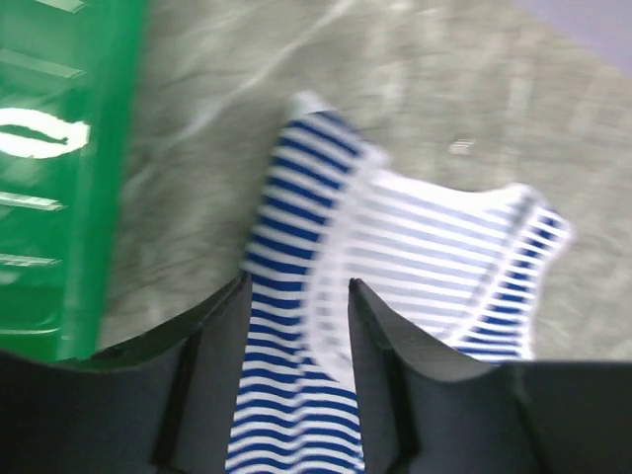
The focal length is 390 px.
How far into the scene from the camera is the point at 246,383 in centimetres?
21.6

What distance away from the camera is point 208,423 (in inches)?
3.78

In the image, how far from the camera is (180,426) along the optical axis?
7.5cm

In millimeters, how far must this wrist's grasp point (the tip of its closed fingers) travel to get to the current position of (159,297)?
79

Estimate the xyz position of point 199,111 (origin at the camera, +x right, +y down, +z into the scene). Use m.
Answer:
(-0.052, -0.058, 0.175)

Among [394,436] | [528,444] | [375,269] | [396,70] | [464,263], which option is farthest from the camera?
[464,263]

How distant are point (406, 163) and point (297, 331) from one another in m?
0.117

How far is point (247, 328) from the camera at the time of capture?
0.462 ft

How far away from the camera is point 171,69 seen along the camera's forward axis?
0.167 metres

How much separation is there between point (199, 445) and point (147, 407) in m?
0.036

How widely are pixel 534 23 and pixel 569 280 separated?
0.204 meters

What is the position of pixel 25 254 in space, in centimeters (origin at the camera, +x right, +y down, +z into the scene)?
(-11.9, 0.6, 15.8)

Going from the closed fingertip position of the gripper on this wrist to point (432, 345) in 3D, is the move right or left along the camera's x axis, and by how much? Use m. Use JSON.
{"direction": "right", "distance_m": 0.032}

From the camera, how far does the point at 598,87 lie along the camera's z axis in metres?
0.284

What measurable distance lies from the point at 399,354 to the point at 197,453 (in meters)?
0.052

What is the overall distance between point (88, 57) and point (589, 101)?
322mm

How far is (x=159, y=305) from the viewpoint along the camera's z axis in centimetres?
18.7

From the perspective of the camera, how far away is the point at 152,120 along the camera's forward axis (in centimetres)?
16.8

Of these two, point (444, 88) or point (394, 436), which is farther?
point (444, 88)

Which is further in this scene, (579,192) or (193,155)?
(579,192)

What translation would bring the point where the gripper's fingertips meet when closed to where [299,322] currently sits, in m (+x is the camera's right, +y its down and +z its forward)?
(-0.003, 0.030, 0.073)

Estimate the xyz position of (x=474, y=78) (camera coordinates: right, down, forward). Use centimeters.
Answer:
(9.8, -9.9, 23.5)

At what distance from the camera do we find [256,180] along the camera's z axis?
19.3 centimetres

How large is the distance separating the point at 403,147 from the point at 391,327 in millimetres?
153

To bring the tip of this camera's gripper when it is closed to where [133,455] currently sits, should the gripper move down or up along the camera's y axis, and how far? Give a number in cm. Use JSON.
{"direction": "down", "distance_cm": 1.8}

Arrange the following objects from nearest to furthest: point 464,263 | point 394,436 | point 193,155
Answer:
point 394,436
point 193,155
point 464,263

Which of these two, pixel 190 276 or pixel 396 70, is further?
pixel 396 70
